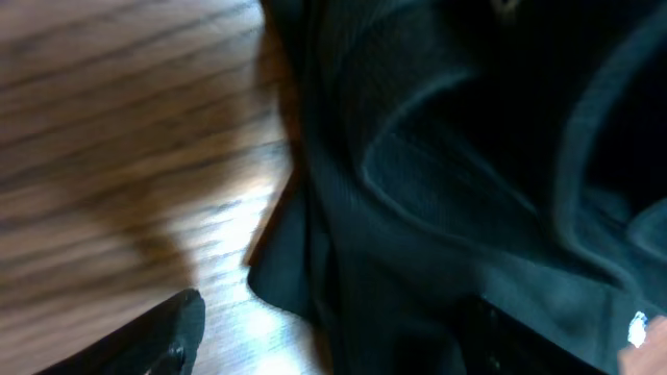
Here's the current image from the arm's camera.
(1) Could you tell me how far apart point (x=125, y=95) and point (x=141, y=340) really are, in cm? Answer in a sentence.
Solution: Point (x=141, y=340) lies at a distance from point (x=125, y=95) of about 5.4 cm.
(2) How far does point (x=125, y=95) lie from the point of view of this shot, in cm? Answer in a sentence.
Solution: The estimated depth of point (x=125, y=95) from the camera is 7.8 cm.
(3) I want to know how far point (x=576, y=154) is from the camera. Use cm. Answer in a sentence.
Solution: The camera sees point (x=576, y=154) at a depth of 7.5 cm.
(4) Depth reading at point (x=283, y=44), in cm? Answer in a sentence.
Solution: Point (x=283, y=44) has a depth from the camera of 8.5 cm.
(5) From the viewpoint of this shot, is point (x=437, y=100) under 18 cm away?
Solution: yes
(6) does point (x=141, y=340) sit further than 10 cm away from the lens
Solution: no
(7) Can you tell how far point (x=125, y=193) is from the camera, in cm? Answer in a sentence.
Solution: Along the camera's viewing axis, point (x=125, y=193) is 8.5 cm out.
